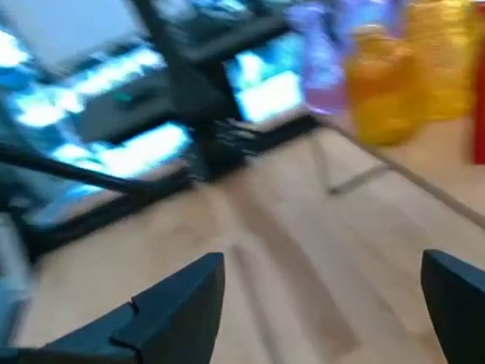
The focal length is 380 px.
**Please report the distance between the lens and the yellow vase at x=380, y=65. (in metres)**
About 0.305 m

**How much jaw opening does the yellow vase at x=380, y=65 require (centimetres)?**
About 5.8 cm

